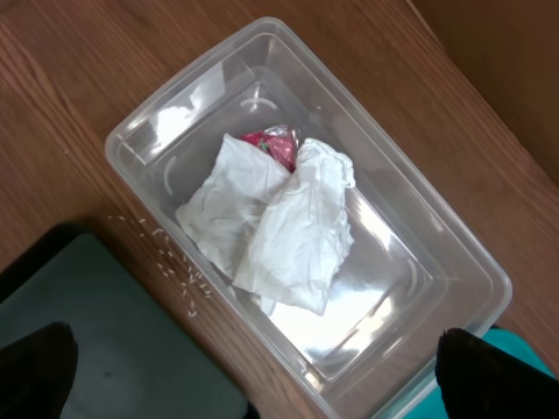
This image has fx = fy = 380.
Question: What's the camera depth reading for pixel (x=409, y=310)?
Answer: 41.1cm

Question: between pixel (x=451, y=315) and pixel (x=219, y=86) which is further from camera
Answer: pixel (x=451, y=315)

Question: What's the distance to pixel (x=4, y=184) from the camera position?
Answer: 36.9cm

